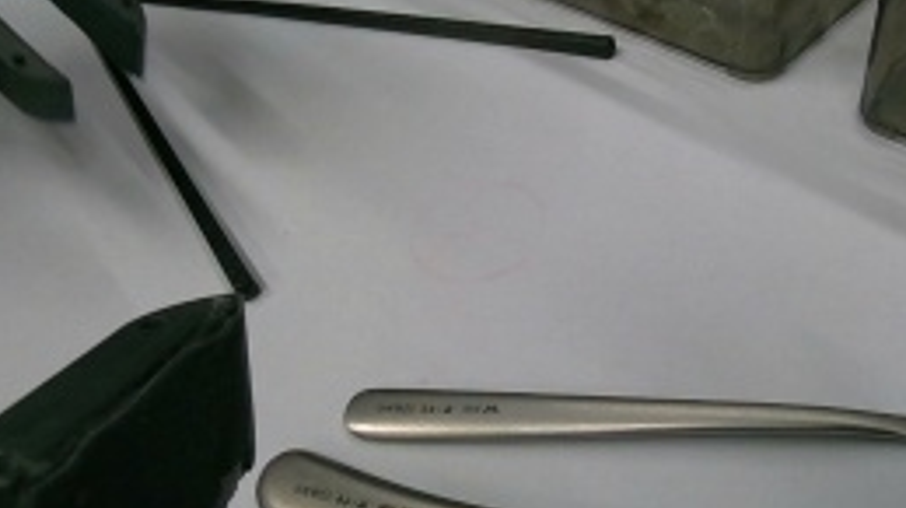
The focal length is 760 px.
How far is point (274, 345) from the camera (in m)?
0.20
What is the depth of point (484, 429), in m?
0.17
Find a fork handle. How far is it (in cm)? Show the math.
Pixel: (390, 411)
Opposite edges: (348, 415), (890, 415)
Apparent span = 890 - 348 = 542 px
Real span ≈ 12.1 cm
Distance = focal length * real span / apparent span = 760 * 12.1 / 542 = 17.0 cm
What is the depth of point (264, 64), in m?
0.30
